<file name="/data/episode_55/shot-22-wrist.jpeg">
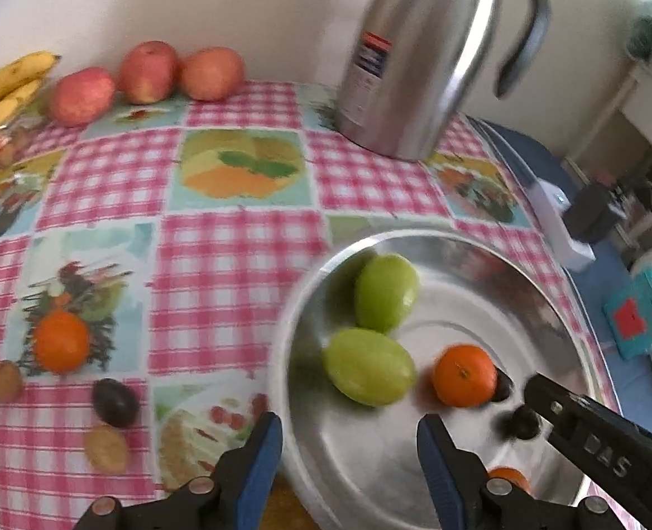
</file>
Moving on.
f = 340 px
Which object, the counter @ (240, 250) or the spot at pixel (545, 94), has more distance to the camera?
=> the spot at pixel (545, 94)
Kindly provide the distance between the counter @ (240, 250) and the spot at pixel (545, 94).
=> 55.4 cm
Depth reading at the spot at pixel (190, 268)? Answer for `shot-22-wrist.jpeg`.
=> 21.7 cm
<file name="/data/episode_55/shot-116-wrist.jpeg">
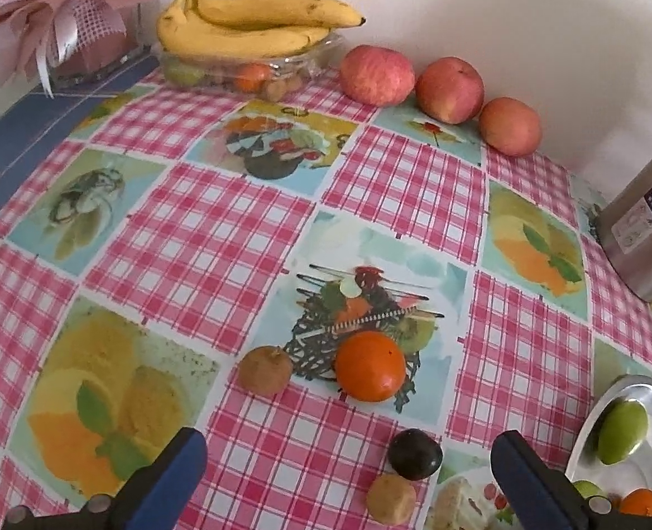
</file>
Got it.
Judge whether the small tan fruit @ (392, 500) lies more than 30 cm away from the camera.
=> no
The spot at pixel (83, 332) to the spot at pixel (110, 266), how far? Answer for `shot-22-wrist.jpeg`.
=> 6.1 cm
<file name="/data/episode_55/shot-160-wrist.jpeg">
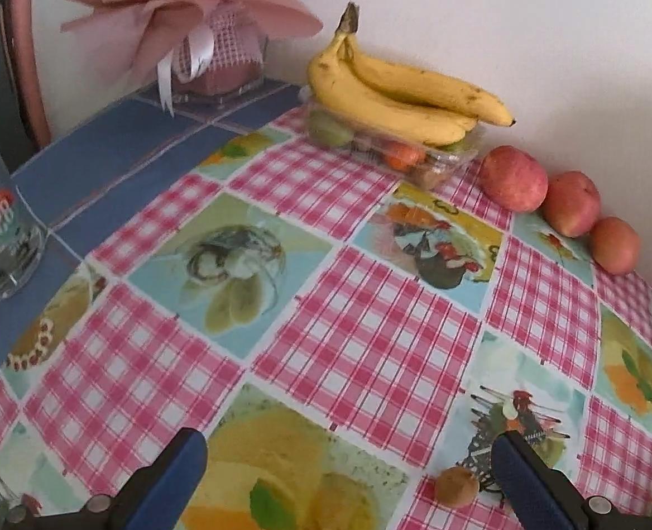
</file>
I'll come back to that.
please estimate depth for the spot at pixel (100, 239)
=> 24.8 cm
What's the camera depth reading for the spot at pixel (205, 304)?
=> 22.1 cm
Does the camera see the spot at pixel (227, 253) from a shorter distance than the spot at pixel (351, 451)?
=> no
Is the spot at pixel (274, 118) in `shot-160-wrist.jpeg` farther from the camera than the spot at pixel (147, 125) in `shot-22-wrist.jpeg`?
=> yes
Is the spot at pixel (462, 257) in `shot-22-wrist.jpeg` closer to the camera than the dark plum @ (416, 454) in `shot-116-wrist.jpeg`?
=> no
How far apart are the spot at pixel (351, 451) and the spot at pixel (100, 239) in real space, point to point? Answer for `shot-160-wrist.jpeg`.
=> 25.7 cm
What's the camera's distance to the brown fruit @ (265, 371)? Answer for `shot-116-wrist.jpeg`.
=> 15.3 cm
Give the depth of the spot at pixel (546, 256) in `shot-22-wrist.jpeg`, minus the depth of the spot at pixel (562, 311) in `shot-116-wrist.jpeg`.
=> 8.6 cm
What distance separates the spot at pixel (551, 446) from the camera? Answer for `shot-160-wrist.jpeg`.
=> 18.1 cm
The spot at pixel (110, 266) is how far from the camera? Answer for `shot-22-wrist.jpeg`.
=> 20.6 cm
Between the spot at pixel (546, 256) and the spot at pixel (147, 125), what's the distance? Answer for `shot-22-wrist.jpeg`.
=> 43.9 cm
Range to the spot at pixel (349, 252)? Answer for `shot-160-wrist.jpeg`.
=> 26.4 cm
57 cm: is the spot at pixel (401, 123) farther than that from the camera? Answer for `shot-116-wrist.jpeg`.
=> no
